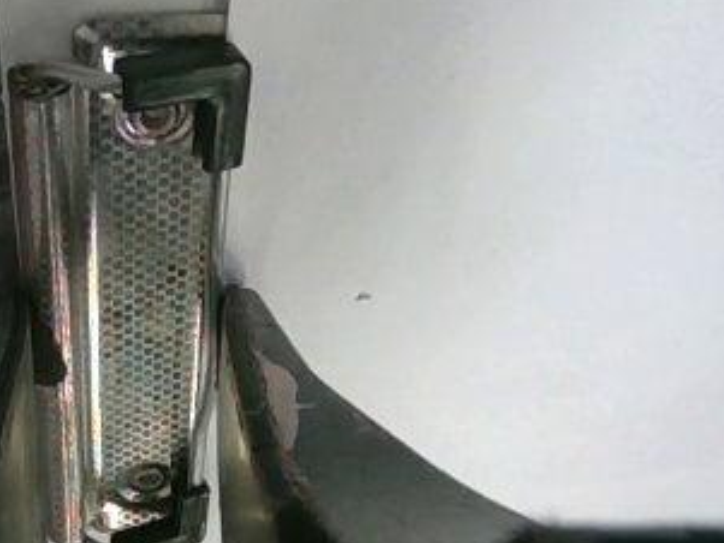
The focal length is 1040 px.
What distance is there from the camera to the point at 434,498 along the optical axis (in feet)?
0.265

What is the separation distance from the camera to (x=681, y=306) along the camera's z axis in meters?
0.199

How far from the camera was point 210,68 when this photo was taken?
0.400ft

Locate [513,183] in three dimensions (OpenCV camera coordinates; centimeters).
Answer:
(2.2, -1.3, 16.3)

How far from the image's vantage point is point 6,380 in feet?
0.335

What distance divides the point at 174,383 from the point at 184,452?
1.5 centimetres

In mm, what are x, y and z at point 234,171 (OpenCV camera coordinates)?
(-17, -14, 141)

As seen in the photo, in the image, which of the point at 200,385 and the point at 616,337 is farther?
the point at 616,337

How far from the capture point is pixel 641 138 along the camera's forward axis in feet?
0.543

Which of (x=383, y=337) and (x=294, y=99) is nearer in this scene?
(x=294, y=99)

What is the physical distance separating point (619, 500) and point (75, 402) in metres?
0.134

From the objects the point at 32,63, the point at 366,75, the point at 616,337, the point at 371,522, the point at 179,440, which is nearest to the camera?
the point at 371,522

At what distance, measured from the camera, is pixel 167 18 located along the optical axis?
0.395ft

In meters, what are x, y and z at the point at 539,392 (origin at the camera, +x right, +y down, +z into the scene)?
(0.031, 0.022, 0.202)

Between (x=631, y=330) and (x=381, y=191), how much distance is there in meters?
0.066

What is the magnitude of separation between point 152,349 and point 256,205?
0.083ft

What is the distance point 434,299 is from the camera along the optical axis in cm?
17.4

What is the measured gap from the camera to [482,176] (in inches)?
6.27

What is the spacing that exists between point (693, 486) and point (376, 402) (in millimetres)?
93

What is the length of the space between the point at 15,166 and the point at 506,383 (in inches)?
4.07

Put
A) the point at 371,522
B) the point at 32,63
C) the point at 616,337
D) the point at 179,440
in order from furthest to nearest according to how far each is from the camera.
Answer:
the point at 616,337, the point at 179,440, the point at 32,63, the point at 371,522

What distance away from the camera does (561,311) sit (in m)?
0.188

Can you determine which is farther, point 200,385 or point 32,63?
point 200,385
